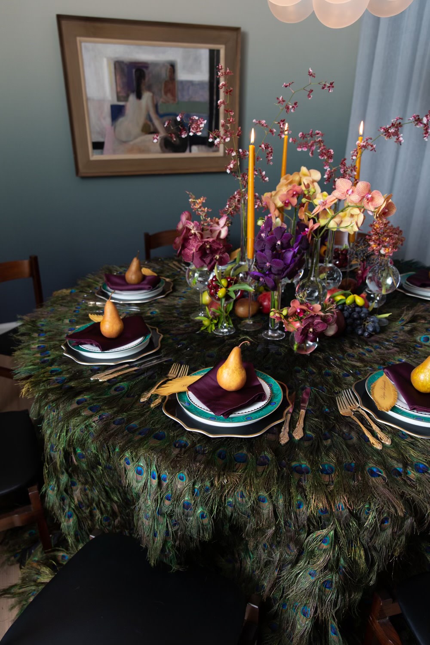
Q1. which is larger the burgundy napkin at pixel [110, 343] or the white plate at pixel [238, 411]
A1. The burgundy napkin.

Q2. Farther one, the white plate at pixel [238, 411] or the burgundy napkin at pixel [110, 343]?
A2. The burgundy napkin.

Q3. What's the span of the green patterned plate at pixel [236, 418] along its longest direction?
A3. 25 cm.

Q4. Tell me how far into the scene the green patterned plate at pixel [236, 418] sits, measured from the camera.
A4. 134 cm.

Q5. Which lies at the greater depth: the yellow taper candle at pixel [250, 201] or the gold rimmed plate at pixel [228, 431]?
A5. The yellow taper candle.

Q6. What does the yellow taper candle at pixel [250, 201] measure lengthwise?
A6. 40 cm.

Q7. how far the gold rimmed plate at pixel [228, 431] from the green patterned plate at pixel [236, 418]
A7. 4 cm.

